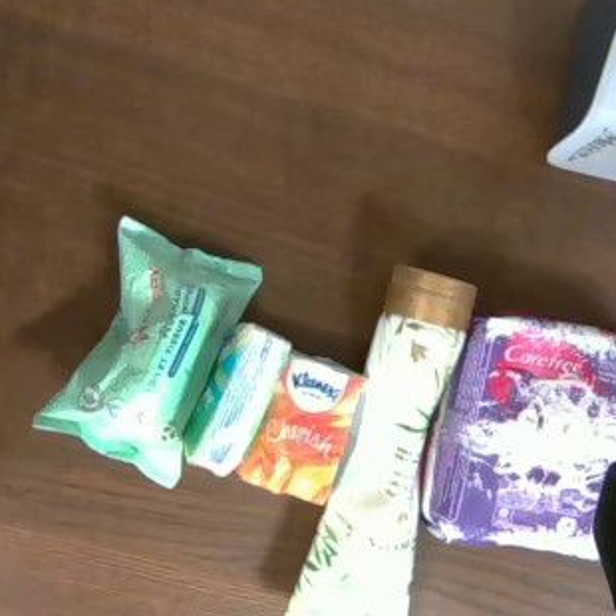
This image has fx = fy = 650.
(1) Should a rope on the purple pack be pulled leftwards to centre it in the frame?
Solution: yes
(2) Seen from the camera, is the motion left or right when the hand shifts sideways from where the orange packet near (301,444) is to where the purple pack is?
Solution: right
